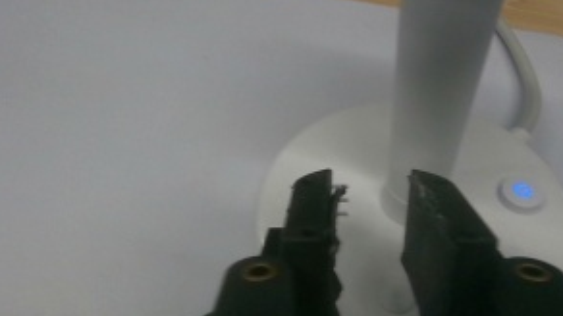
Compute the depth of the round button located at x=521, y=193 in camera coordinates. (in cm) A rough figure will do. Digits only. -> 15
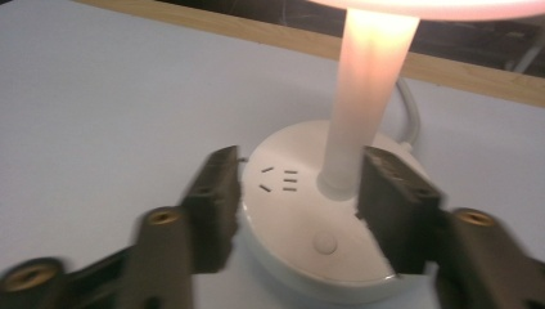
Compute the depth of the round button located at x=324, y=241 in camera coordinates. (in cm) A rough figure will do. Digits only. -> 14
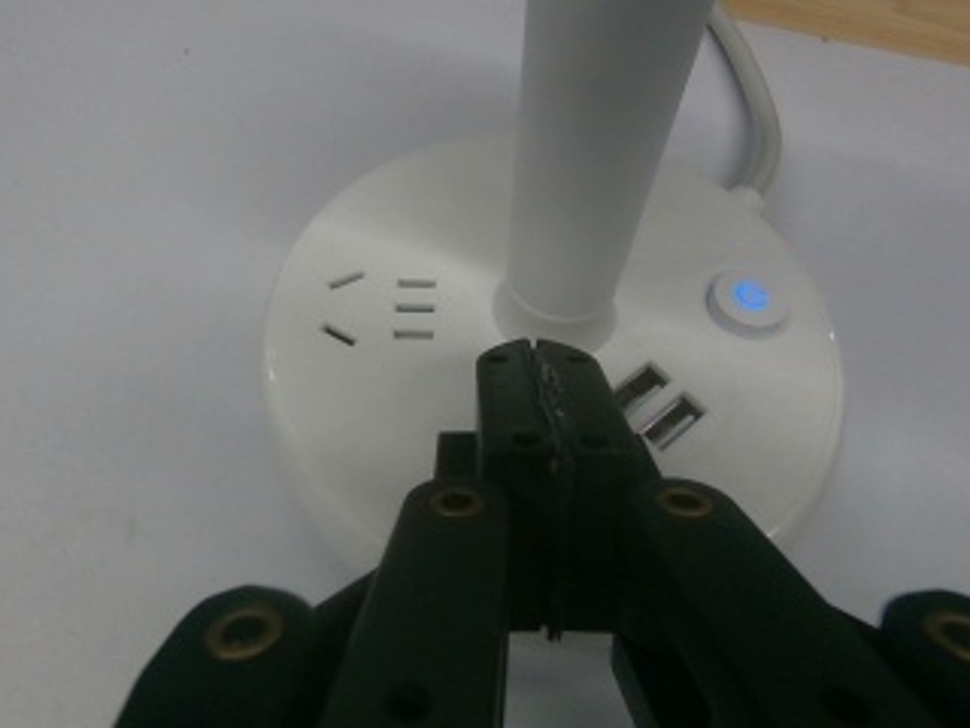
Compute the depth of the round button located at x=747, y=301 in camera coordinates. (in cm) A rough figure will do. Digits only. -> 13
